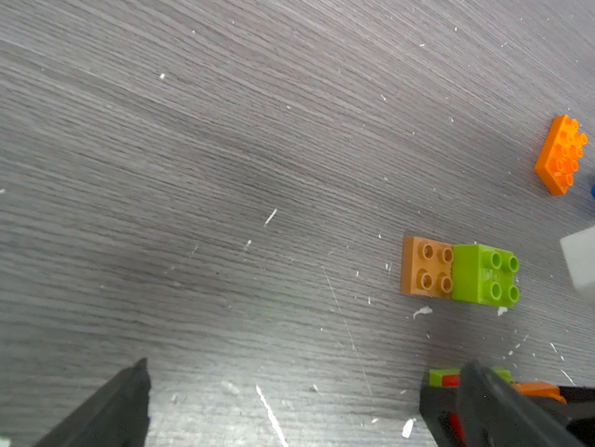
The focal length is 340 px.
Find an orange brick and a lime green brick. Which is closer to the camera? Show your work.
Orange brick: at (555, 167), depth: about 27.3 cm
Lime green brick: at (485, 268), depth: about 19.7 cm
Depths: 19.7 < 27.3
Closer: lime green brick
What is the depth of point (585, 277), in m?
0.148
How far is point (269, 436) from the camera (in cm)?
15.8
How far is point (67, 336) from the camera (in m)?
0.129
